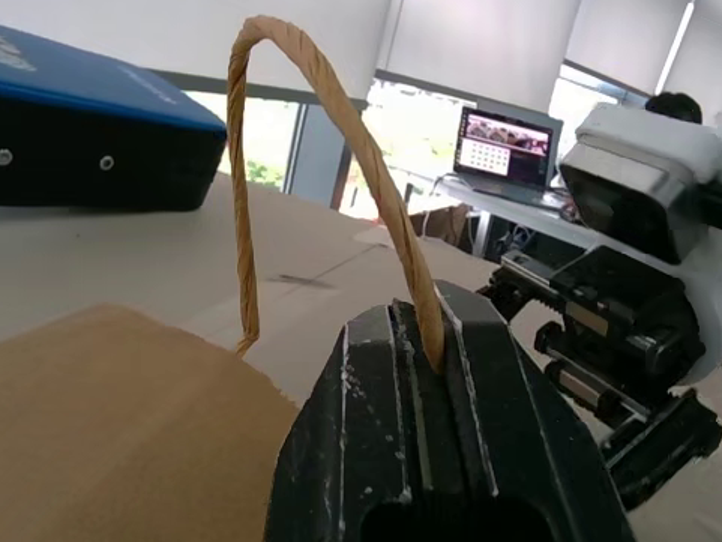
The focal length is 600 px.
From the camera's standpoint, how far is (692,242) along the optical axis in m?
0.194

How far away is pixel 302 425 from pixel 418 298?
0.073 feet

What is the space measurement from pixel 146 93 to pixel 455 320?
57.0cm

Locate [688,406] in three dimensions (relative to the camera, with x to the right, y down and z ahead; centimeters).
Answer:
(11.4, 4.7, 20.6)

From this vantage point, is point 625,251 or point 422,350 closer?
point 422,350

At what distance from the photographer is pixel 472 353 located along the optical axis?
0.069 m

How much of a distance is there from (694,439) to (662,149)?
0.102 meters

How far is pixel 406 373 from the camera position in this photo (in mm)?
69

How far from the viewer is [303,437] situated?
63mm

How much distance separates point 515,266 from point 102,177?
1.359 ft

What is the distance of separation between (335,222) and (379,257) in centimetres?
10.4

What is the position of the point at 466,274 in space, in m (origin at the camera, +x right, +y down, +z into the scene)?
(0.116, 0.004, 0.662)

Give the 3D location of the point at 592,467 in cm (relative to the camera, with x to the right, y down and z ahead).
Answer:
(2.3, 2.0, 6.0)

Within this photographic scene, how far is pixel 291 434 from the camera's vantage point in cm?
6.5

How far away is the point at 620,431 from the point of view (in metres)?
0.197

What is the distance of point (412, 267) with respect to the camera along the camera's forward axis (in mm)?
76

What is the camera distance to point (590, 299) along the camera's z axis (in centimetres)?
20.3

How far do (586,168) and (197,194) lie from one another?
19.49 inches

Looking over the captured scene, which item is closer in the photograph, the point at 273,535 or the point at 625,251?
the point at 273,535

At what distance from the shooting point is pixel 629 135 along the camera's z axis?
7.29 inches
